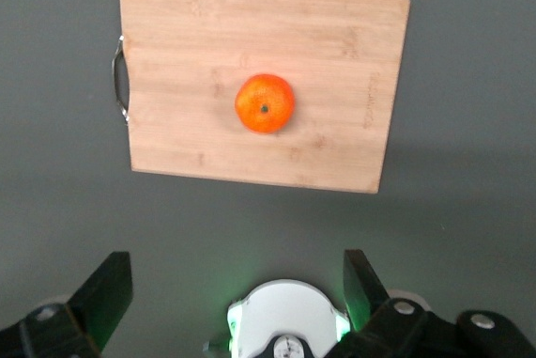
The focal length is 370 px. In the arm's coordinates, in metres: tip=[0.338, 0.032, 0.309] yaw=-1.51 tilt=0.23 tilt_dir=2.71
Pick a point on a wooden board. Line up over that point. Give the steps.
Wooden board: pixel (197, 40)
Where the gripper would land: (277, 127)
Offset right in the image ~ -0.097 m
Offset up in the image ~ 0.092 m
Image right, in the arm's axes = (cos(yaw), sin(yaw)) = (cos(-1.51), sin(-1.51)) = (0.061, -0.998)
Image up, in the arm's axes = (-sin(yaw), cos(yaw)) = (0.998, 0.061)
Move = offset right * image right + offset up * image up = -0.097 * (0.061, -0.998) + 0.092 * (0.998, 0.061) = (0.086, 0.102) m
Target = tip + move = (0.338, 0.032) + (0.086, 0.102) = (0.424, 0.134) m
Distance to move = sqrt(0.086**2 + 0.102**2) = 0.133 m
Already lined up (within 0.02 m)? 0.133 >= 0.02, so no
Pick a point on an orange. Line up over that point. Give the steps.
Orange: pixel (264, 104)
Where the gripper would land: (277, 127)
Offset right in the image ~ -0.013 m
Offset up in the image ~ 0.026 m
Image right, in the arm's axes = (cos(yaw), sin(yaw)) = (cos(-1.51), sin(-1.51)) = (0.061, -0.998)
Image up, in the arm's axes = (-sin(yaw), cos(yaw)) = (0.998, 0.061)
Move = offset right * image right + offset up * image up = -0.013 * (0.061, -0.998) + 0.026 * (0.998, 0.061) = (0.025, 0.015) m
Target = tip + move = (0.338, 0.032) + (0.025, 0.015) = (0.363, 0.047) m
Distance to move = sqrt(0.025**2 + 0.015**2) = 0.029 m
Already lined up (within 0.02 m)? 0.029 >= 0.02, so no
